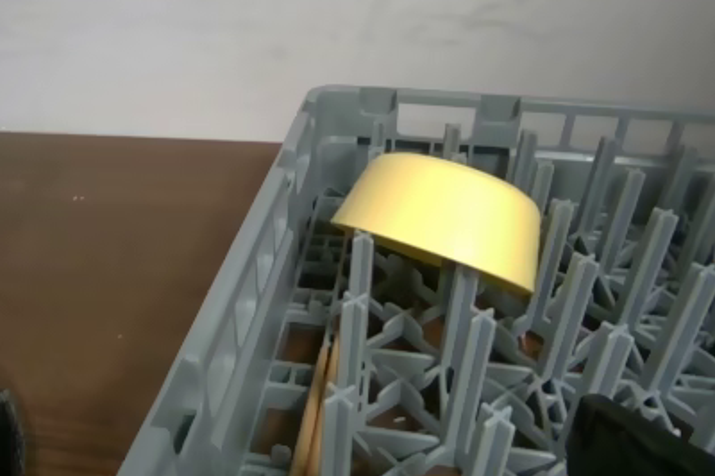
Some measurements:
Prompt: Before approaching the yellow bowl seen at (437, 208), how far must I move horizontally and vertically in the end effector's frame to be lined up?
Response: Go 7.0 cm to the right and 4.7 cm down.

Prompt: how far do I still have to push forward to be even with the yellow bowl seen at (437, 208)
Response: I'd say 18.6 cm.

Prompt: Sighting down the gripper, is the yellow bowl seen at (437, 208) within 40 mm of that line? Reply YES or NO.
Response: NO

